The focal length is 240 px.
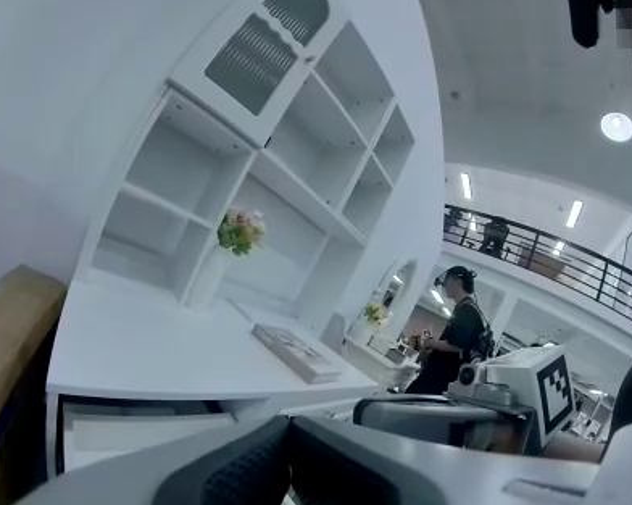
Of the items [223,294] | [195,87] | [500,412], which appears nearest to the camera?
[500,412]

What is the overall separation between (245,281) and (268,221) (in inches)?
11.42

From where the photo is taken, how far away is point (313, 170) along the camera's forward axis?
116.3cm

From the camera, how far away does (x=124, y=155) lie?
47.5 centimetres

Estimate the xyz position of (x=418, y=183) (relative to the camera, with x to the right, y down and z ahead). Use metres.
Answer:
(0.835, -0.582, 1.960)

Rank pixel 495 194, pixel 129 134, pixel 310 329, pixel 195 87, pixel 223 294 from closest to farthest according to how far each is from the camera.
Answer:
pixel 195 87, pixel 129 134, pixel 223 294, pixel 310 329, pixel 495 194

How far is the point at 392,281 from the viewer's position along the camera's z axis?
214.8 cm

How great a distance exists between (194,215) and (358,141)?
740 mm

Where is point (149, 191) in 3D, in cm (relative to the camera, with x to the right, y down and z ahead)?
(-53.9, -22.3, 70.2)

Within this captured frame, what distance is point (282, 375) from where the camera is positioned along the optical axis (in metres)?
0.56

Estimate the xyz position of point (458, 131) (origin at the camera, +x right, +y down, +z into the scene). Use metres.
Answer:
(3.074, -2.698, 4.852)

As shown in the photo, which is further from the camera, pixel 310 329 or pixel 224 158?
pixel 310 329

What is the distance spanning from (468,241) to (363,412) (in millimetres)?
5461

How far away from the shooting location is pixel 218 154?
819mm

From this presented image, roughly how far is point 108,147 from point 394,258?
1.96 m

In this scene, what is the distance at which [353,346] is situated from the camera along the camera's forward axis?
1710mm

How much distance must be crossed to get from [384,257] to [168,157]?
1584 mm

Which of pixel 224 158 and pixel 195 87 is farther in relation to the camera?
pixel 224 158

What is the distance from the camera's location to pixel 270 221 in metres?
1.09

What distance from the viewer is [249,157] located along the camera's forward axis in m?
0.69

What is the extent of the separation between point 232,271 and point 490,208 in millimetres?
5926

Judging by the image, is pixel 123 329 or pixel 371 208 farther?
pixel 371 208

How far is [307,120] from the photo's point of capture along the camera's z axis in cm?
102.2
